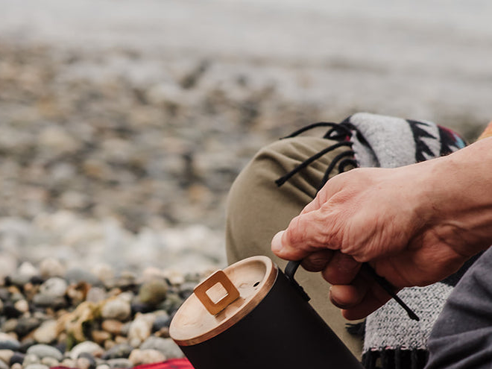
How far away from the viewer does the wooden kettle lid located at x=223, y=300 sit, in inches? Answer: About 40.3 in from the camera.
